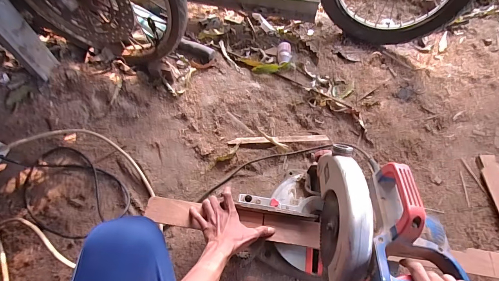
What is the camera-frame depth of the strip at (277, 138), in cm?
79.8
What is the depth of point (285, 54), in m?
0.910
